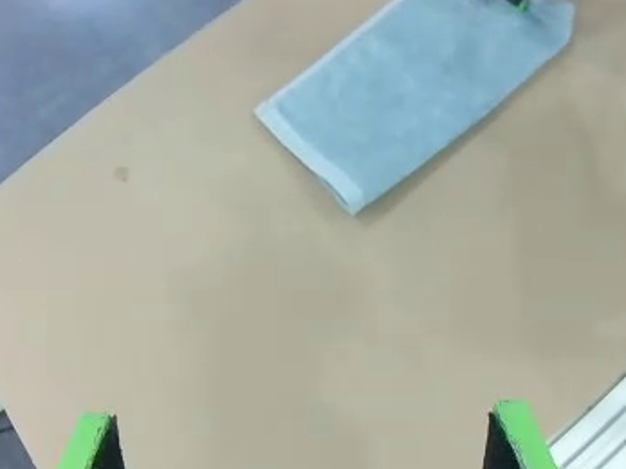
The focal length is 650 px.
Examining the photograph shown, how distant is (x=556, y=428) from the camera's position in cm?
56.0

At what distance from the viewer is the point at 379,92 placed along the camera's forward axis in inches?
27.37

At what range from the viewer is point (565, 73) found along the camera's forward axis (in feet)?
2.198

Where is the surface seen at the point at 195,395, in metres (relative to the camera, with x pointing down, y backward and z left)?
(0.158, -0.623, 0.115)

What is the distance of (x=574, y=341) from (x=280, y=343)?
0.929 ft

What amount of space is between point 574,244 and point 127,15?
1710 mm

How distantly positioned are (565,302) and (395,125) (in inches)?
9.91

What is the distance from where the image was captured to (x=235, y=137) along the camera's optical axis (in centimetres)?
70.6

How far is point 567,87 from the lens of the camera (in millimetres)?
664

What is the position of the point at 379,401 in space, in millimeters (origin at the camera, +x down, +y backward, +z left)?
(155, -595, -62)

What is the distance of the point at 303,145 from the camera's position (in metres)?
0.688

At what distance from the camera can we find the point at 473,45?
27.40 inches

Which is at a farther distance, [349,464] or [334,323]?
[334,323]

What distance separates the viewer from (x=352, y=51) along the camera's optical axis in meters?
0.717

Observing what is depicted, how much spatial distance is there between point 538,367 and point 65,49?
5.966 feet

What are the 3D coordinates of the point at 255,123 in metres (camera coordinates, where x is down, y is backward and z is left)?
(-0.121, -0.709, 0.063)

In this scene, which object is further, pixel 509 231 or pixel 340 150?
pixel 340 150

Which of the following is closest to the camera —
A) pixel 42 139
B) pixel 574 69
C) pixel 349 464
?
pixel 349 464

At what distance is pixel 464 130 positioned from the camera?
66.5 cm

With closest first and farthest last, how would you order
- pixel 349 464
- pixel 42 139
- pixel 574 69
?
pixel 349 464, pixel 574 69, pixel 42 139

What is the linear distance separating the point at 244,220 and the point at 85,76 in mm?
1432

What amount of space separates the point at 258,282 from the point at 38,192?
297mm

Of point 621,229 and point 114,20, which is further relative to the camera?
point 114,20
